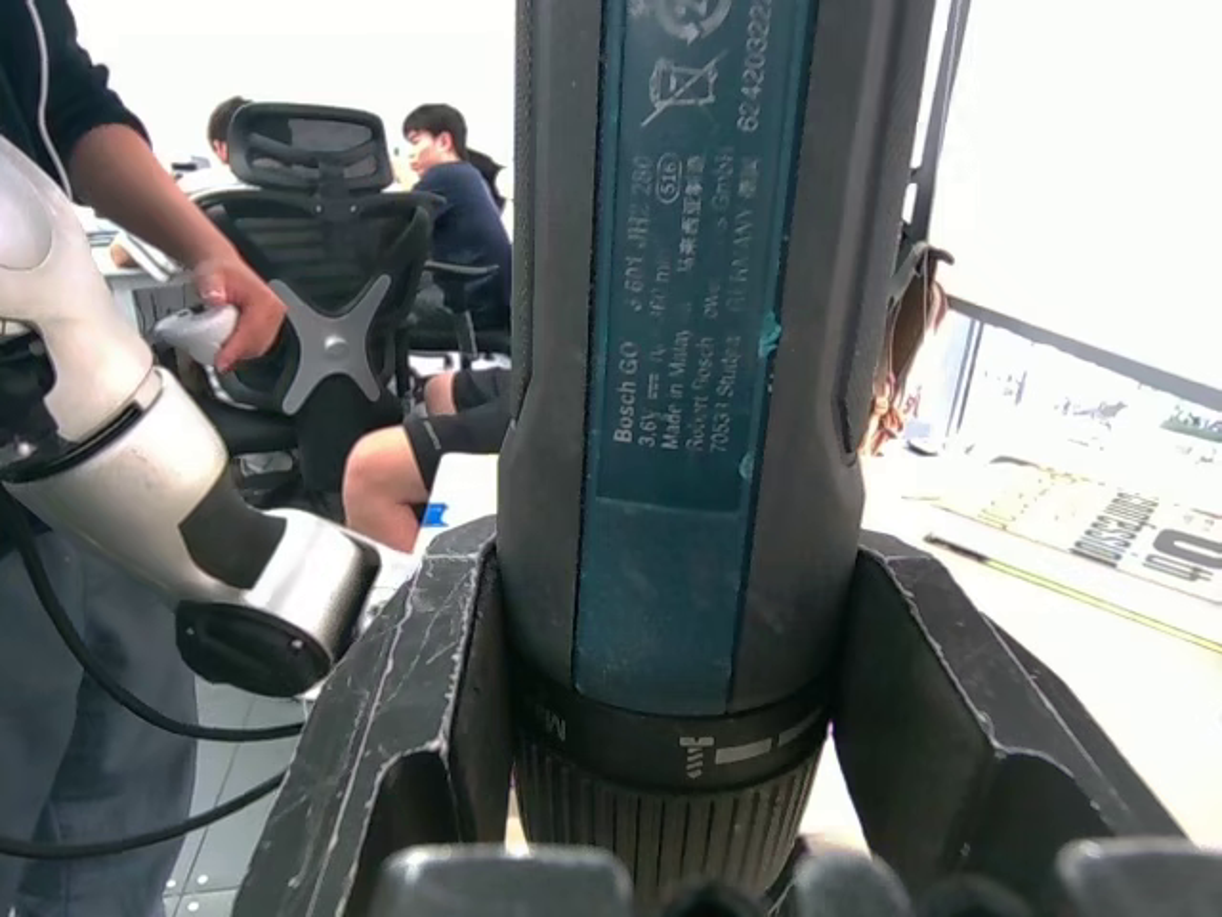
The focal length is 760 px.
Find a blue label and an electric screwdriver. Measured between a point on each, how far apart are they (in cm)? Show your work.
Blue label: at (707, 75), depth ≈ 5.7 cm
Electric screwdriver: at (715, 148), depth ≈ 5.8 cm
Difference in the image plane ≈ 0.5 cm
Depth difference = 5.8 - 5.7 = 0.1 cm
Straight-line distance = √(difference in the image plane² + depth difference²) = √(0.5² + 0.1²) = 0.5 cm
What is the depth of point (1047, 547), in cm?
54.3
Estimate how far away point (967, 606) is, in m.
0.069
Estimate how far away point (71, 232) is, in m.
0.246
